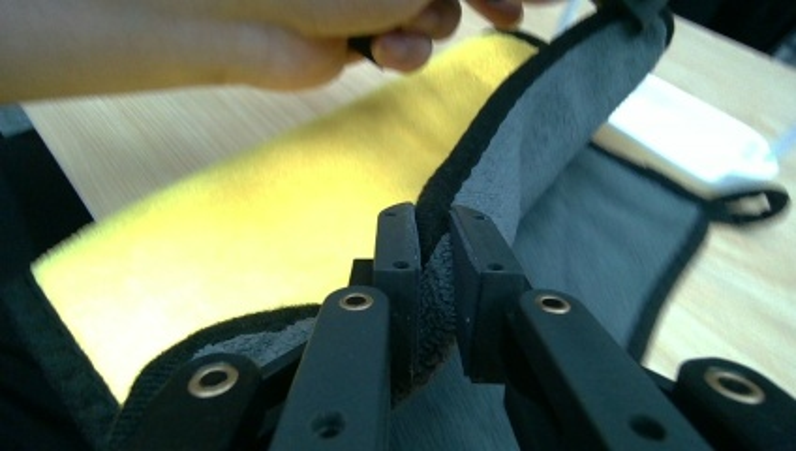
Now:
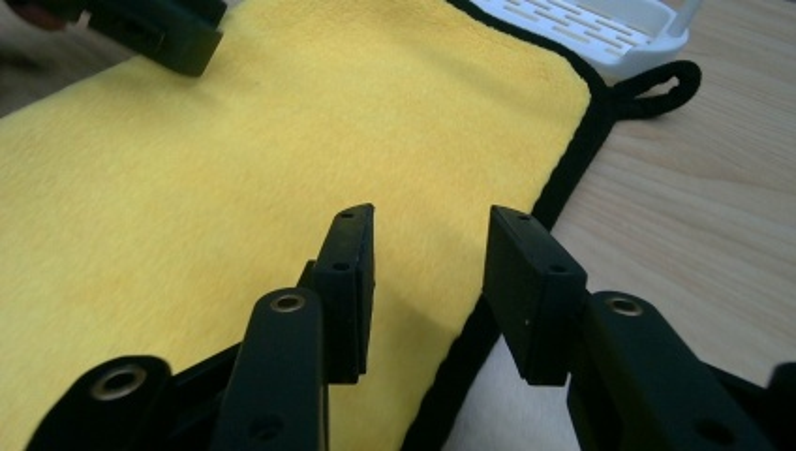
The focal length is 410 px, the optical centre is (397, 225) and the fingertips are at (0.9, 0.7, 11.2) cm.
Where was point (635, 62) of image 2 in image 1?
[732, 183]
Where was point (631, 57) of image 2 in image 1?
[729, 179]
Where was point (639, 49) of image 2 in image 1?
[736, 173]
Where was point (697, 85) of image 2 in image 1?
[786, 211]
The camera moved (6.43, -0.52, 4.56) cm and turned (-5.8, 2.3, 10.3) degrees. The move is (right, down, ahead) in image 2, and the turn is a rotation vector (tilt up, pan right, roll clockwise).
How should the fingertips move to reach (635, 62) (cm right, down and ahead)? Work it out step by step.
In image 1: (732, 183)
Lens distortion: small
Without the rotation = (732, 183) rotated by (5.8, -2.3, -10.3) degrees = (696, 85)
Shift in x = 696 − 635 = 61 px
Pixels from centre = 696 − 397 = 299 px
Depth = (focal length × move right − pixels from centre × move ahead) ÷ shift = (410 × 6.43 − 299 × 4.56) ÷ 61 = (2636.3 − 1363.44) ÷ 61 = 1272.86 ÷ 61 = 20.9 cm
Right of the camera = (x − centre x) × depth ÷ focal length = (635 − 397) × 20.9 ÷ 410 = 12.1 cm
Down from the camera = (y − centre y) × depth ÷ focal length = (62 − 225) × 20.9 ÷ 410 = -8.3 cm
From the fingertips = (right, down, depth) − fingertips = (12.1, -8.3, 20.9) − (0.9, 0.7, 11.2) = (11.2, -9.0, 9.7) cm
Between the fingers? no
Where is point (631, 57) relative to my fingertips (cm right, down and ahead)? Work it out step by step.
In image 1: (729, 179)
Lens distortion: small
Without the rotation = (729, 179) rotated by (5.8, -2.3, -10.3) degrees = (693, 81)
Shift in x = 693 − 631 = 62 px
Pixels from centre = 693 − 397 = 296 px
Depth = (focal length × move right − pixels from centre × move ahead) ÷ shift = (410 × 6.43 − 296 × 4.56) ÷ 62 = (2636.3 − 1349.76) ÷ 62 = 1286.54 ÷ 62 = 20.8 cm
Right of the camera ≈ 12.0 cm
Down from the camera ≈ -8.6 cm
From the fingertips = (right, down, depth) − fingertips = (12.0, -8.6, 20.8) − (0.9, 0.7, 11.2) = (11.1, -9.3, 9.6) cm
Between the fingers? no
